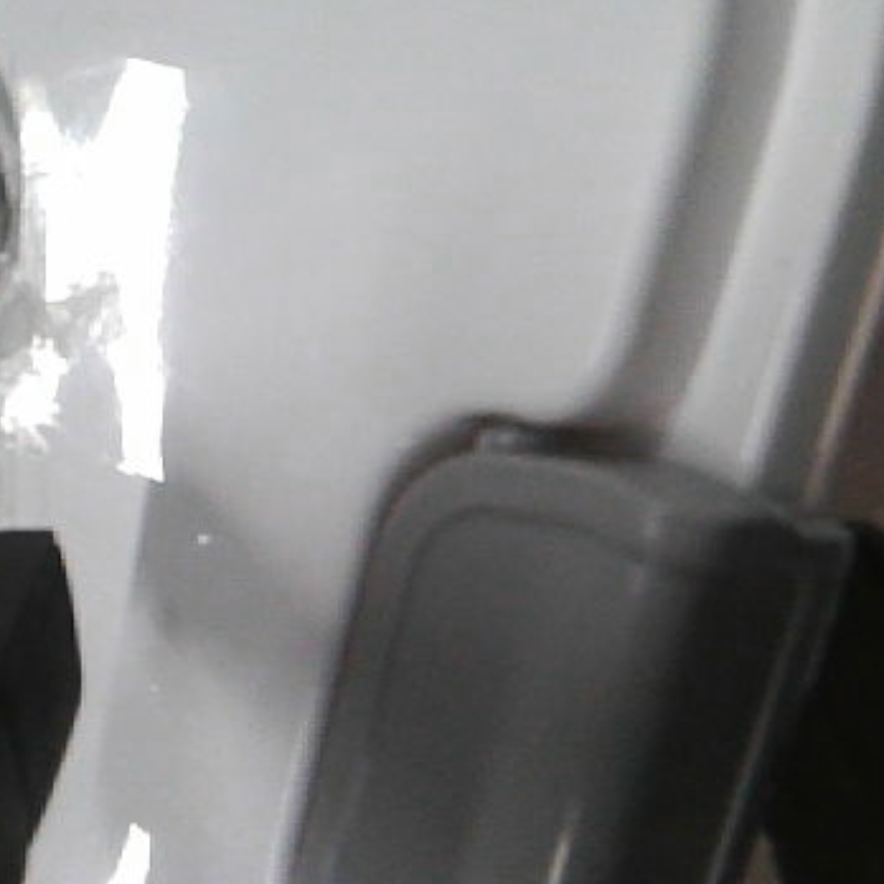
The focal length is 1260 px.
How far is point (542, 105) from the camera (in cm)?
9.4
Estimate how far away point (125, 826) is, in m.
0.135
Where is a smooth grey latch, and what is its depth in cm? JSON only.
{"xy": [582, 646], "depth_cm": 8.8}
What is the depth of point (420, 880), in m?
0.098
